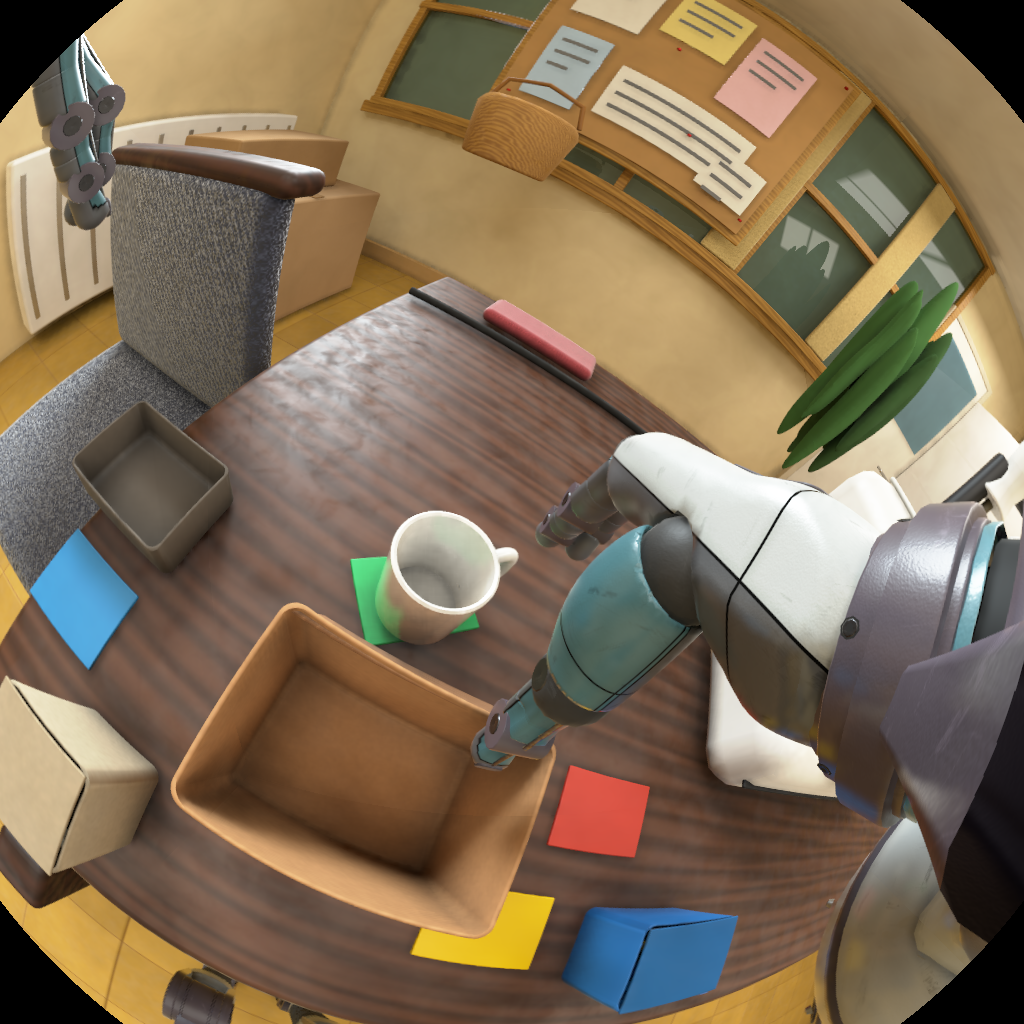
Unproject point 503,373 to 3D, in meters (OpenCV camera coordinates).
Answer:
(-0.014, -0.228, 0.610)

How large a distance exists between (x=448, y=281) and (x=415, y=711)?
0.833m

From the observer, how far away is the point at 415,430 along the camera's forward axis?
0.448 metres

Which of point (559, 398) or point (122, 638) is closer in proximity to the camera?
point (122, 638)

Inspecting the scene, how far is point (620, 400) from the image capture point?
0.762 m

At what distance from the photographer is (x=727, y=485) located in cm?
8.5

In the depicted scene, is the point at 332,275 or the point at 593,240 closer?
the point at 332,275

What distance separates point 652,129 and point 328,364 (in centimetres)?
205.7

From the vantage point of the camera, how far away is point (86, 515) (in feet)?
1.153

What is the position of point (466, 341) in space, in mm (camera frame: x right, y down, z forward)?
(-78, -294, 621)

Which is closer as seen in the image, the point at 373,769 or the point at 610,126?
the point at 373,769

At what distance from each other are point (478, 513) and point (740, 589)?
36.3 centimetres

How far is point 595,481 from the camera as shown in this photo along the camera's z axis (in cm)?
17.4

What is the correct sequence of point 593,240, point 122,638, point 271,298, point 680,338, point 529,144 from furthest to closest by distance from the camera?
1. point 680,338
2. point 593,240
3. point 529,144
4. point 271,298
5. point 122,638

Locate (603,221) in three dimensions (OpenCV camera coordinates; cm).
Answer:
(53.9, -171.1, 179.2)

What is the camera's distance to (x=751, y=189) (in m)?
1.197

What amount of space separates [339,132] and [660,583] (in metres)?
3.337

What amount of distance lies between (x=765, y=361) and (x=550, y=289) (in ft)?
4.879

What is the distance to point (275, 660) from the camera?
0.180 m

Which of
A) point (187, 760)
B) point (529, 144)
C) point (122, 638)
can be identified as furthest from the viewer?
point (529, 144)

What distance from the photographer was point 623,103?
108.6 cm

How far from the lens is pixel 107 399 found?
0.449 metres

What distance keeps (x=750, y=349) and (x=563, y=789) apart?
8.616 feet
